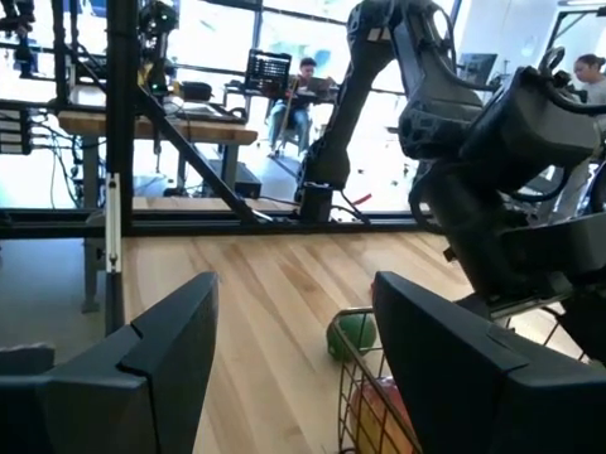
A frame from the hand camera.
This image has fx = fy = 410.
measured depth of the point at <311, 120> = 459 cm.
measured depth of the point at <275, 140> = 435 cm.
measured depth of the point at <312, 42> = 458 cm.
measured depth of the point at <245, 366> = 42 cm.
measured depth of the point at <346, 225> = 81 cm.
measured depth of the point at <198, 242> = 67 cm.
